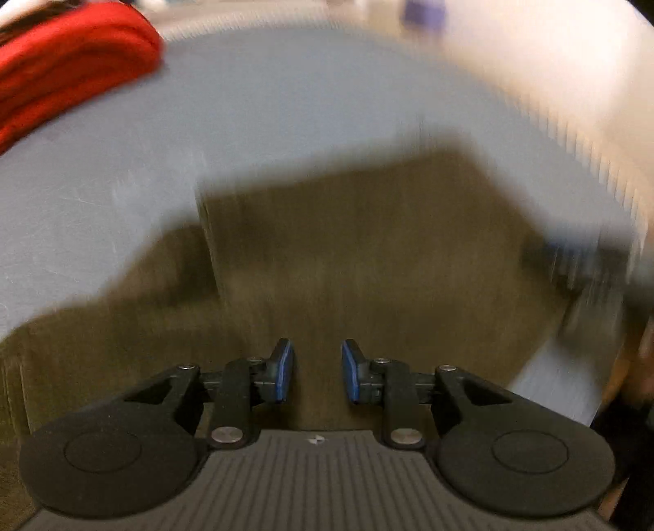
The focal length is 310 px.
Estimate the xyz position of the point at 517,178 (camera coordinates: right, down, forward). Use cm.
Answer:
(28.7, -13.7, 36.1)

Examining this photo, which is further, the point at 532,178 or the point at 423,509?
the point at 532,178

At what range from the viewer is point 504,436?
0.054m

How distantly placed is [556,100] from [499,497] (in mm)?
1317

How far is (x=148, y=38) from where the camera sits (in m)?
0.467

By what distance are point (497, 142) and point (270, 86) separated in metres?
0.405

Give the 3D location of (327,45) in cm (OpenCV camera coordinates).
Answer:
(2.1, -63.6, 68.4)

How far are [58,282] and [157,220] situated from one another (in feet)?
0.399

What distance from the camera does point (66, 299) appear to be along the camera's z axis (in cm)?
20.5

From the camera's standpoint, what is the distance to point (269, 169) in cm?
31.6

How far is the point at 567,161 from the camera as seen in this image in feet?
1.459

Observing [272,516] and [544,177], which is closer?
[272,516]

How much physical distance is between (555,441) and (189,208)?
309mm

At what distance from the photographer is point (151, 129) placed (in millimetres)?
368

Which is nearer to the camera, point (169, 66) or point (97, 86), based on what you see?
point (97, 86)

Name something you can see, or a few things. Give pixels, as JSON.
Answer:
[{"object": "pants", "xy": [347, 245]}]

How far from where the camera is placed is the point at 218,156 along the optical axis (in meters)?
0.326

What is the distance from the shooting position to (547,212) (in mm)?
325
